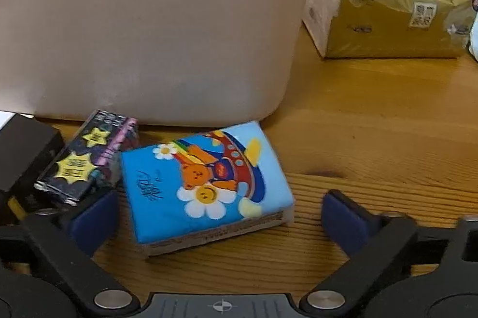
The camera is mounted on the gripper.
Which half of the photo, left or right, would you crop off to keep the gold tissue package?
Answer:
left
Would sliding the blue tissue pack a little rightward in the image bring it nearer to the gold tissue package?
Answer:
yes
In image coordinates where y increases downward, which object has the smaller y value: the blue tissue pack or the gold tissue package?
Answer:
the gold tissue package
